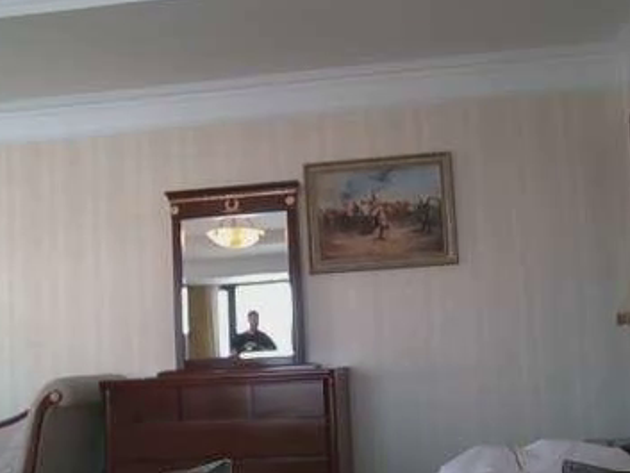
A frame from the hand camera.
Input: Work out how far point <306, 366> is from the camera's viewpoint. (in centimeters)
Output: The depth of point <306, 366> is 334.7 centimeters.
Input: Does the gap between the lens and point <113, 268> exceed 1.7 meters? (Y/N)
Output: Y
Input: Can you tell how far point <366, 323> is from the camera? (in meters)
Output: In this image, the depth of point <366, 323> is roughly 3.738 meters.
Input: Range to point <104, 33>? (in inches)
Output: From where the picture was taken, point <104, 33> is about 135.1 inches away.
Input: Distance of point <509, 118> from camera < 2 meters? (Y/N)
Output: N
